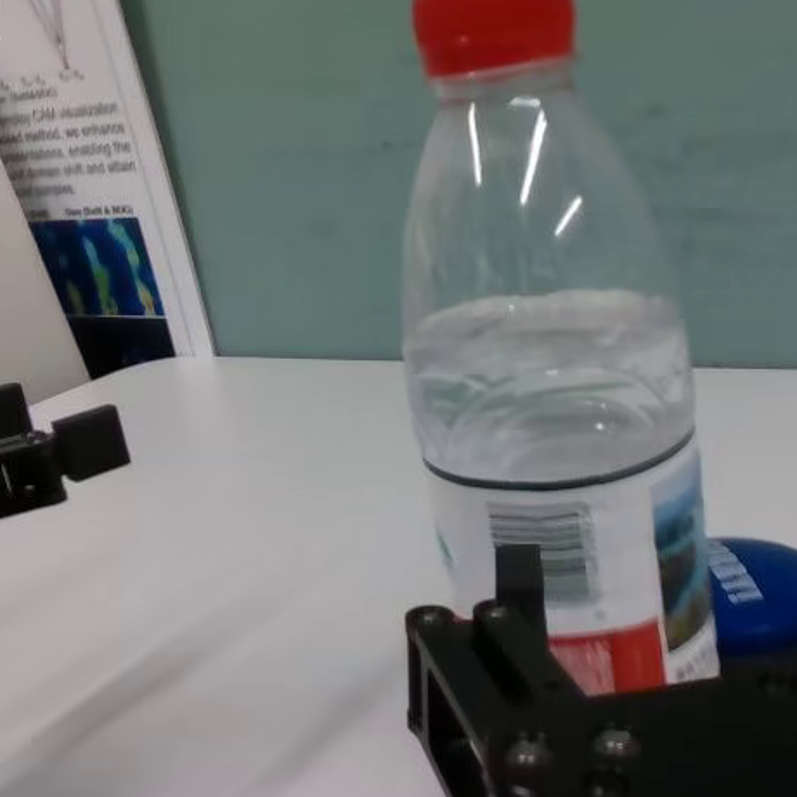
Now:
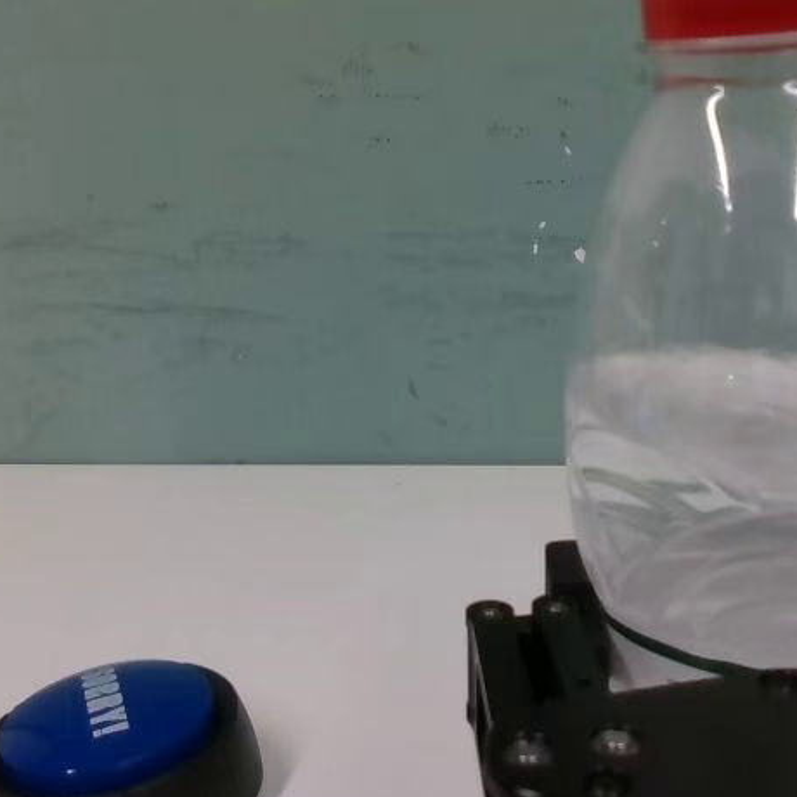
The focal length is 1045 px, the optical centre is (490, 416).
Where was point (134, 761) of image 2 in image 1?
[773, 629]
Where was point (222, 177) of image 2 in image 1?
[716, 80]
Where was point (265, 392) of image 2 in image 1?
[745, 298]
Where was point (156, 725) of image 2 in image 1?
[784, 599]
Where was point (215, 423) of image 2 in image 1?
[690, 330]
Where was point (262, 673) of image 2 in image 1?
out of view
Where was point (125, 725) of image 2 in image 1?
[757, 594]
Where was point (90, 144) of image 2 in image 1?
[586, 58]
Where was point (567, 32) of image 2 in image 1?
out of view
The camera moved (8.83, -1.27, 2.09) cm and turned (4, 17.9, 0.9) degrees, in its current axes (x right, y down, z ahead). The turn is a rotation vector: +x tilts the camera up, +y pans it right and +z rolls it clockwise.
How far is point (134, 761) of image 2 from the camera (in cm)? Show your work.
Match in image 1: (773, 629)
Lens distortion: small
With the camera's turn undone = (773, 629) rotated by (-4, -17.9, -0.9) degrees = (445, 696)
Shift in x = 445 - 134 = 311 px
Pixels from centre = 445 - 490 = -45 px
Depth = (focal length × move right - pixels from centre × move ahead) / shift = (1045 × 8.83 - (-45) × 2.09) / 311 = (9227.35 - (-94.05)) / 311 = 9321.4 / 311 = 30.0 cm
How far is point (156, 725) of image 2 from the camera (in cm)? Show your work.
Match in image 1: (784, 599)
Lens distortion: small
With the camera's turn undone = (784, 599) rotated by (-4, -17.9, -0.9) degrees = (455, 665)
Shift in x = 455 - 156 = 299 px
Pixels from centre = 455 - 490 = -35 px
Depth = (focal length × move right - pixels from centre × move ahead) / shift = (1045 × 8.83 - (-35) × 2.09) / 299 = (9227.35 - (-73.15)) / 299 = 9300.5 / 299 = 31.1 cm
